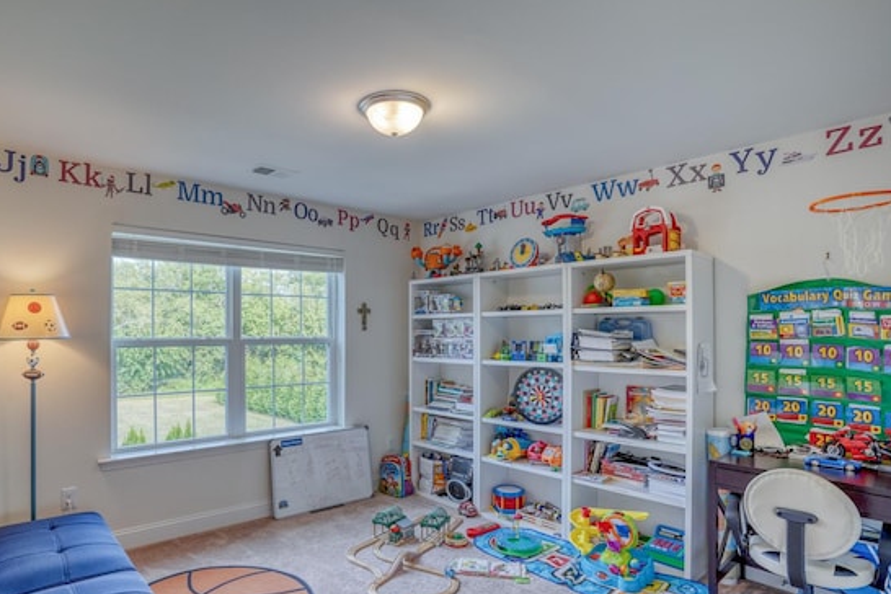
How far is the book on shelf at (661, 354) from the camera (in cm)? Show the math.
Edges: (631, 352), (685, 355)
Real span ≈ 30.2 cm
Span in the image = √((685 - 631)² + (355 - 352)²) = 54 px
Focal length ≈ 550 px
Distance = focal length · real span / span in the image = 550 · 30.2 / 54 = 307.6 cm
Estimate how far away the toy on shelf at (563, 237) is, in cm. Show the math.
Edges: (564, 213), (564, 262)
Real span ≈ 31.8 cm
Span in the image = 262 - 213 = 49 px
Distance = focal length · real span / span in the image = 550 · 31.8 / 49 = 356.9 cm
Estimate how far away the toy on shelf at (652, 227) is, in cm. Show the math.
Edges: (623, 243), (682, 242)
Real span ≈ 33.4 cm
Span in the image = √((682 - 623)² + (243 - 242)²) = 59 px
Distance = focal length · real span / span in the image = 550 · 33.4 / 59 = 311.4 cm
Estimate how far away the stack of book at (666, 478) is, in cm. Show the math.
Edges: (647, 478), (685, 478)
Real span ≈ 21.1 cm
Span in the image = 685 - 647 = 38 px
Distance = focal length · real span / span in the image = 550 · 21.1 / 38 = 305.4 cm
